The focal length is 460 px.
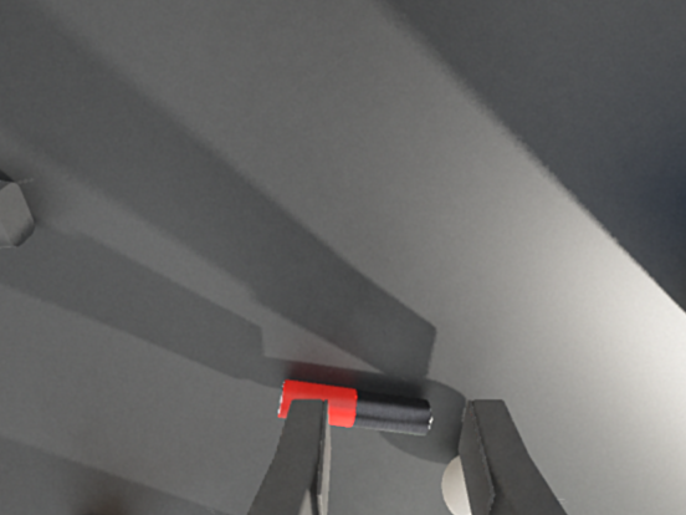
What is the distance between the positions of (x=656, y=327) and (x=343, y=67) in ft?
0.352

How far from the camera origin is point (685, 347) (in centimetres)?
12.7

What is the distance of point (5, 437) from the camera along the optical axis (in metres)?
0.157

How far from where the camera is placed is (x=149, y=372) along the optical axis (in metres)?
0.137

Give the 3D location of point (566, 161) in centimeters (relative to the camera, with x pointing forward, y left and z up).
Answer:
(9.6, -4.7, 2.0)

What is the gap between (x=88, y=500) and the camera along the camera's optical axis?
18.1cm

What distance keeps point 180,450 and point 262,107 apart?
0.410 ft

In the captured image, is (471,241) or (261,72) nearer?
(261,72)

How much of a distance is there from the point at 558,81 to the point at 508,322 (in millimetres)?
63

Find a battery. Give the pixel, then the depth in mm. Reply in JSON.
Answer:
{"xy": [363, 407], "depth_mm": 132}

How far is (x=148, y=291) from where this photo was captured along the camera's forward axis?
0.391ft

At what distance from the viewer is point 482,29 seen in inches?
3.22

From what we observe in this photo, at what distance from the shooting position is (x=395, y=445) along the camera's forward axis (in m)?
0.157

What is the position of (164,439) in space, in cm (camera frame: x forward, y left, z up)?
(15.7, 6.0, -6.1)

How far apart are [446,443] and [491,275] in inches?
2.83

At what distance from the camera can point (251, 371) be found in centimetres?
13.6
